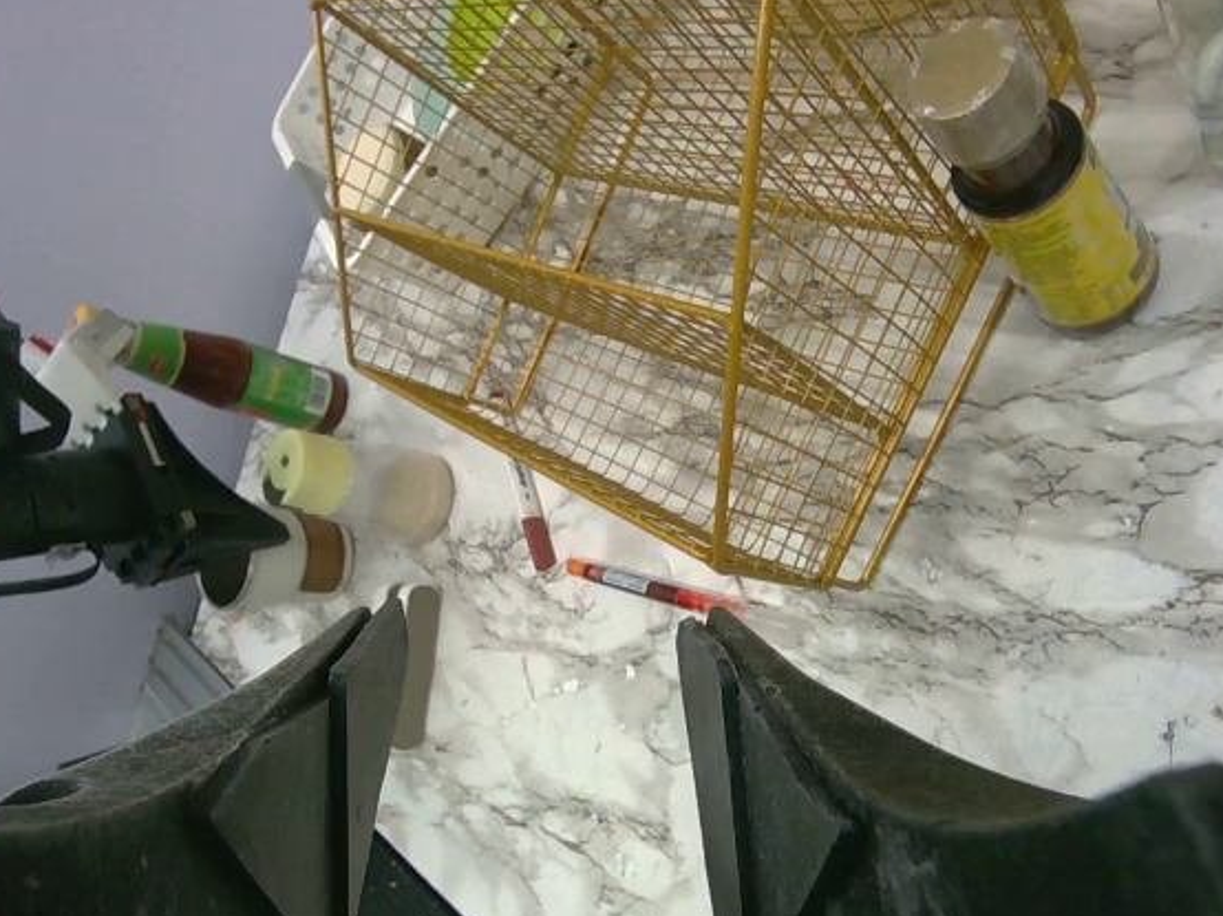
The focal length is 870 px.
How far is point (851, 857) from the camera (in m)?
0.060
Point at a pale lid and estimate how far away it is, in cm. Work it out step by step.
Location: (976, 96)
Endpoints: (938, 36), (1019, 149)
Size in pixels = sqrt((1019 - 938)^2 + (149 - 36)^2) = 139 px
Actual size ≈ 3.7 cm
Distance from the camera = focal length * actual size / size in pixels = 870 * 3.7 / 139 = 23.2 cm
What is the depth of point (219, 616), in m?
0.759
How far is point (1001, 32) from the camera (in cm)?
21.2
